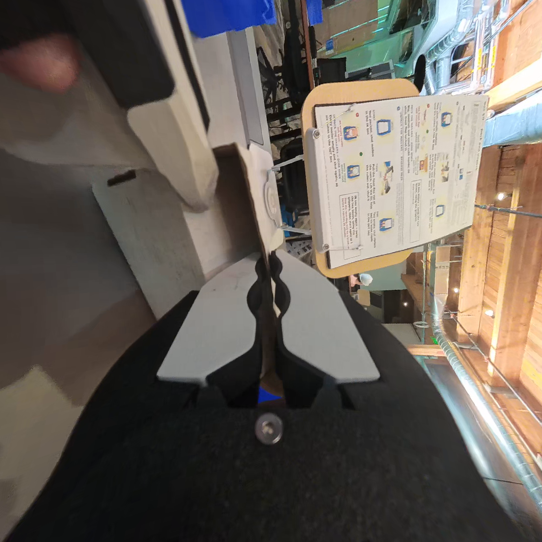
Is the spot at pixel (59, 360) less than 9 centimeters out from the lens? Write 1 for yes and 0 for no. 0
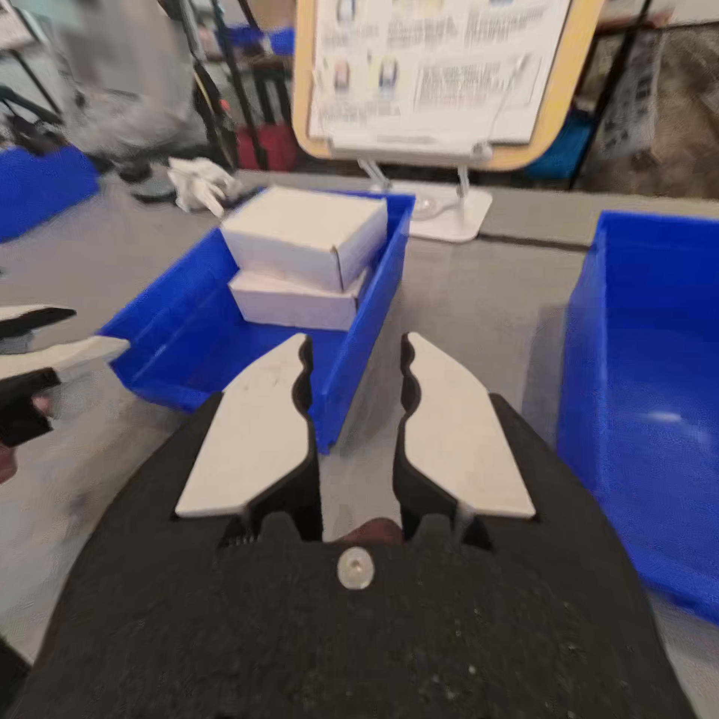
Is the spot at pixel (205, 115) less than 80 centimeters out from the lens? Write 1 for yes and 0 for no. 0
